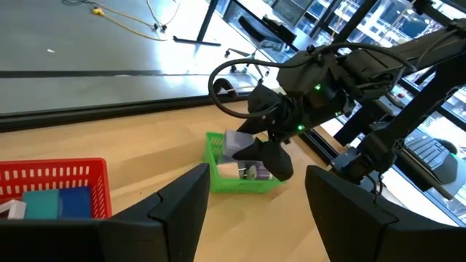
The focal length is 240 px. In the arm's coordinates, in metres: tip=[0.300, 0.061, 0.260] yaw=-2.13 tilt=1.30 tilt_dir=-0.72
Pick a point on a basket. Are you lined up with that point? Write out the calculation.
Basket: pixel (38, 175)
Going straight down, the gripper lands: below the image
Offset right in the image ≈ -0.155 m
Offset up in the image ≈ 0.119 m
Image right, in the arm's axes = (cos(yaw), sin(yaw)) = (cos(-2.13), sin(-2.13)) = (-0.531, -0.848)
Image up, in the arm's axes = (-sin(yaw), cos(yaw)) = (0.848, -0.531)
Move = offset right * image right + offset up * image up = -0.155 * (-0.531, -0.848) + 0.119 * (0.848, -0.531) = (0.183, 0.068) m
Target = tip + move = (0.300, 0.061) + (0.183, 0.068) = (0.483, 0.129) m
Distance to move = sqrt(0.183^2 + 0.068^2) = 0.195 m
Lined up (within 0.02 m)? 0.195 >= 0.02, so no
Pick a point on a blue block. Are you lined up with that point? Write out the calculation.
Blue block: pixel (75, 196)
Going straight down, the gripper lands: below the image
Offset right in the image ≈ -0.110 m
Offset up in the image ≈ 0.117 m
Image right, in the arm's axes = (cos(yaw), sin(yaw)) = (cos(-2.13), sin(-2.13)) = (-0.531, -0.848)
Image up, in the arm's axes = (-sin(yaw), cos(yaw)) = (0.848, -0.531)
Move = offset right * image right + offset up * image up = -0.110 * (-0.531, -0.848) + 0.117 * (0.848, -0.531) = (0.158, 0.031) m
Target = tip + move = (0.300, 0.061) + (0.158, 0.031) = (0.458, 0.092) m
Distance to move = sqrt(0.158^2 + 0.031^2) = 0.161 m
Lined up (within 0.02 m)? 0.161 >= 0.02, so no
